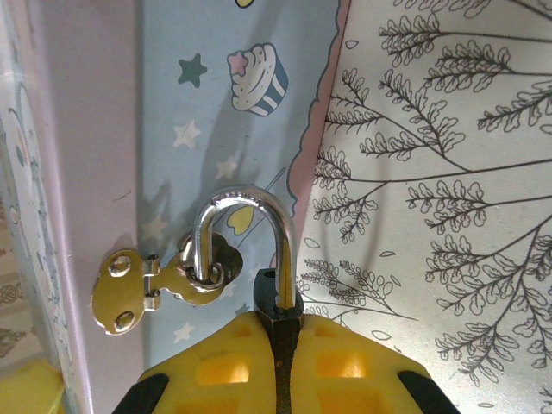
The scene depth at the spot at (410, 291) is 9.5 cm.
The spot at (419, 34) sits 8.0 cm from the camera.
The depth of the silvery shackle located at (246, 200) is 7.9 cm.
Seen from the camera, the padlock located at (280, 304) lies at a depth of 8.4 cm.
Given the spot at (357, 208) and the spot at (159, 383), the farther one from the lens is the spot at (357, 208).
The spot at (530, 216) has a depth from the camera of 7.1 cm.
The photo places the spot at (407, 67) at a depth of 8.4 cm.
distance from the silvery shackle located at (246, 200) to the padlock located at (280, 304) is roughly 2.8 cm
